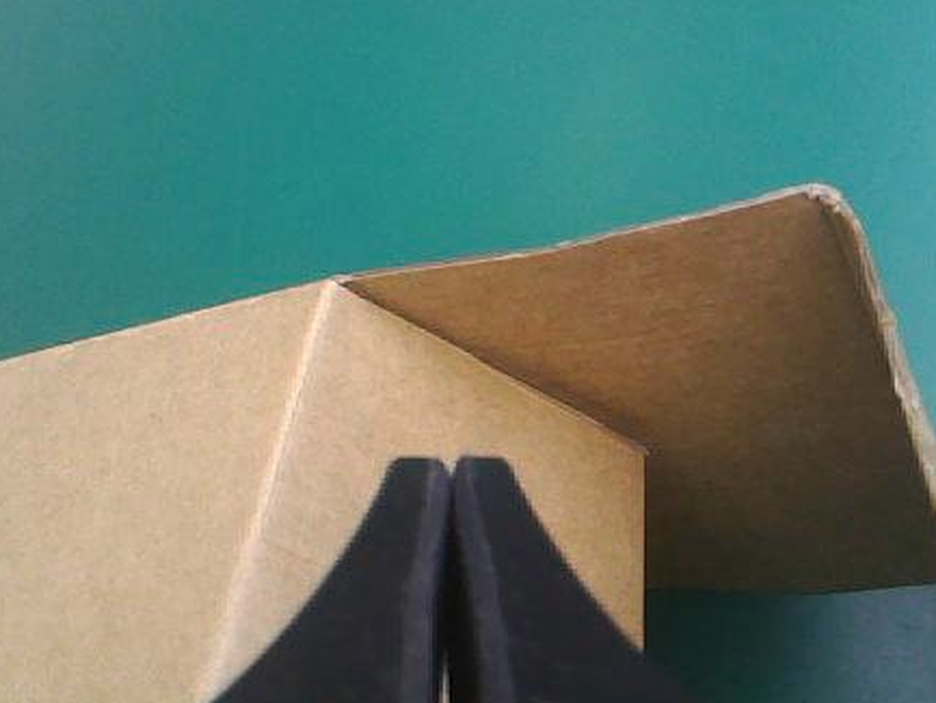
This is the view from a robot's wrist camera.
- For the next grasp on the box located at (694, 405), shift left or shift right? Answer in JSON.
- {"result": "right"}
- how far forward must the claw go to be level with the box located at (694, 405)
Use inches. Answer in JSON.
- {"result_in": 4.2}
